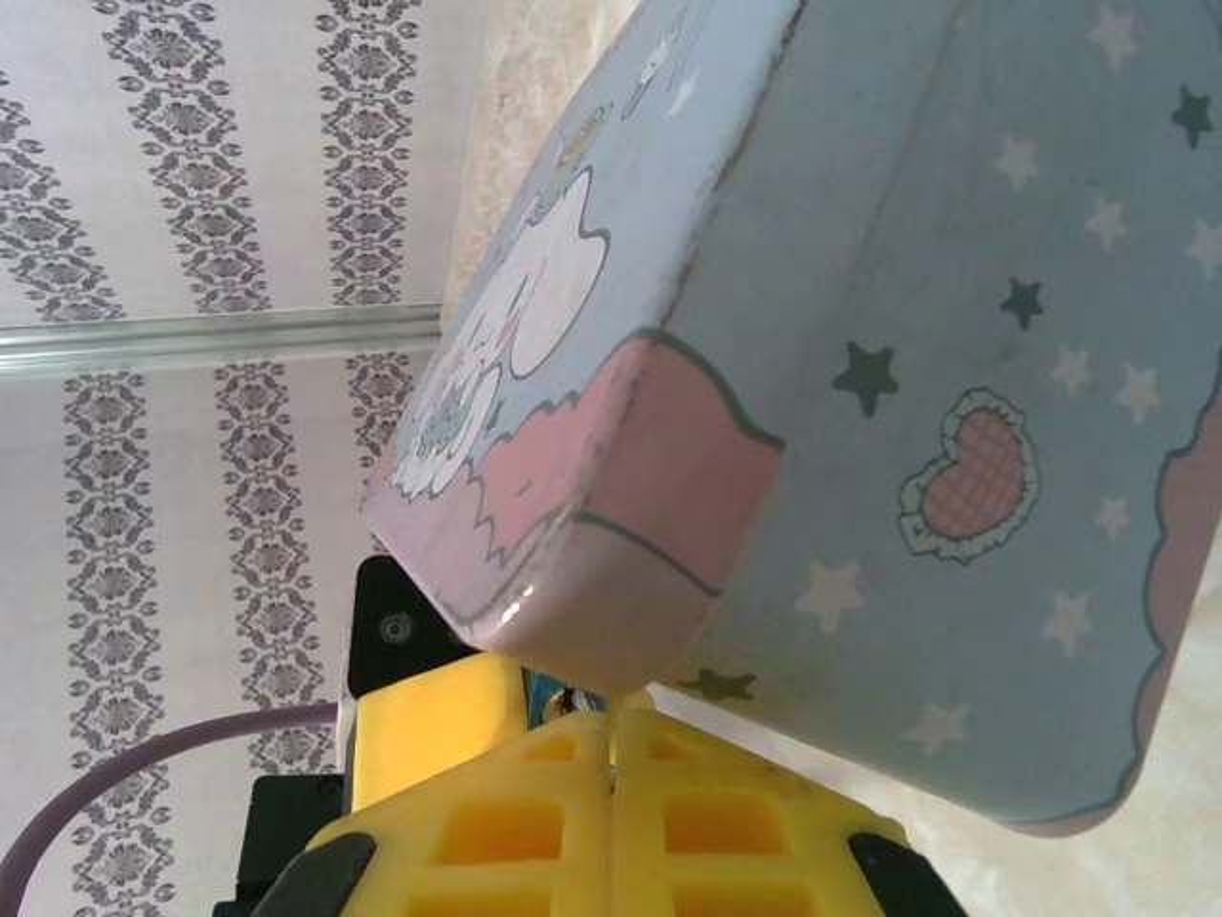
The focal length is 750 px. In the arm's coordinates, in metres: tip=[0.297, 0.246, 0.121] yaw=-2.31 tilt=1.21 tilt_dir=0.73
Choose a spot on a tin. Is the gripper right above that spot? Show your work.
Tin: at (955, 287)
Spot straight below the gripper: (1203, 587)
Error right in the picture: about 0.014 m, after correcting for the viewing angle (in raw pixels, the point is left of the landing spot)
Error up in the picture: about 0.057 m
Picture right, in the arm's axes = (cos(yaw), sin(yaw)) = (cos(-2.31), sin(-2.31)) = (-0.674, -0.739)
Picture up, in the arm's axes = (-sin(yaw), cos(yaw)) = (0.739, -0.674)
Move = error right * picture right + error up * picture up = 0.014 * (-0.674, -0.739) + 0.057 * (0.739, -0.674) = (0.033, -0.049) m
Goal = tip + move = (0.297, 0.246) + (0.033, -0.049) = (0.330, 0.197) m
Distance to move = sqrt(0.033^2 + (-0.049)^2) = 0.059 m
Lined up (within 0.02 m)? 0.059 >= 0.02, so no
